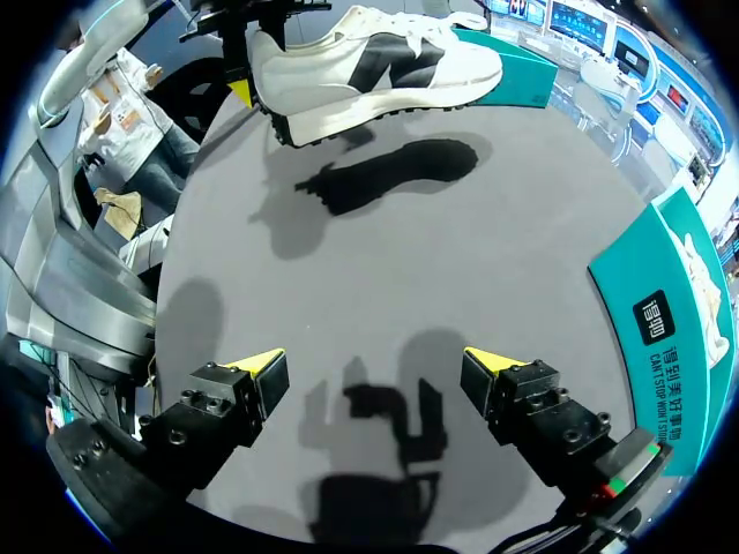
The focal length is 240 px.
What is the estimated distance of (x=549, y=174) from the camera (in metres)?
0.316

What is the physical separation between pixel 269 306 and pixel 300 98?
214mm

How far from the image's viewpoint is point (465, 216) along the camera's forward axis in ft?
0.939

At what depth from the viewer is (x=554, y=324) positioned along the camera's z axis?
212mm

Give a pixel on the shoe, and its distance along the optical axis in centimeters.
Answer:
(370, 68), 16.2 centimeters

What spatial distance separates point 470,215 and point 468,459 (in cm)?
27.6

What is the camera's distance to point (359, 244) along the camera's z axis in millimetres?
279

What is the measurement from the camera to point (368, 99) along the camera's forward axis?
0.622 feet

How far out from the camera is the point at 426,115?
405mm

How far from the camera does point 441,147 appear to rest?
0.354 m

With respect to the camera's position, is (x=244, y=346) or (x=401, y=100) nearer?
(x=401, y=100)

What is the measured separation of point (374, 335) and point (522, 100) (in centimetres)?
62.7

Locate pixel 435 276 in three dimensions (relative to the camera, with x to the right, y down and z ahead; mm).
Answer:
(65, 11, 253)

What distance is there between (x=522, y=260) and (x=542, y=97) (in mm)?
521

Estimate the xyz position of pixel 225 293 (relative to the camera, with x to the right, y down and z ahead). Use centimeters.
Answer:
(-18.5, 3.5, 26.4)

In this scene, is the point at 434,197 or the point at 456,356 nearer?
the point at 456,356

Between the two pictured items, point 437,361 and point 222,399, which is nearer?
point 222,399

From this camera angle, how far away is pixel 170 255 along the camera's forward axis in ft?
0.996
